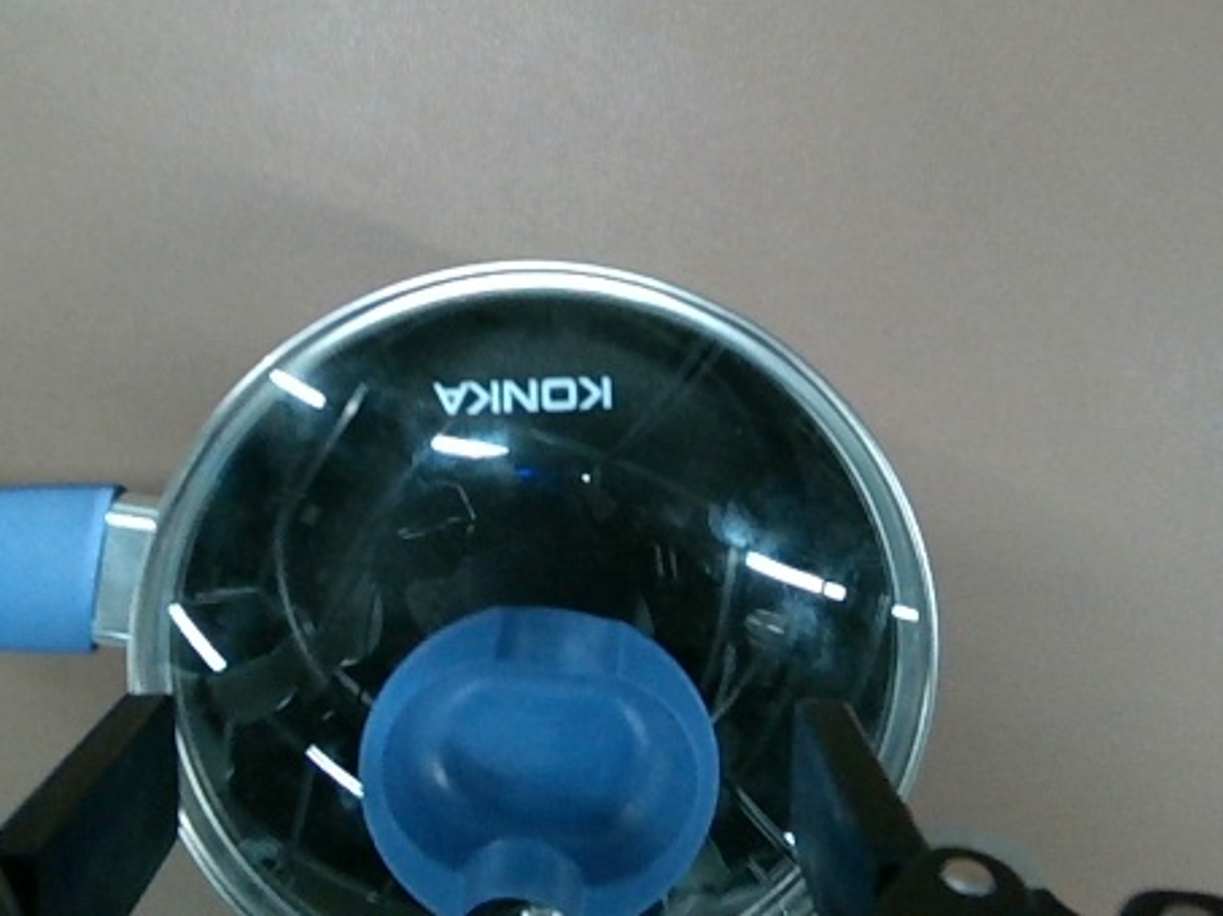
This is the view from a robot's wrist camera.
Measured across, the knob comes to 6.0 cm.
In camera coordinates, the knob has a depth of 17.2 cm.
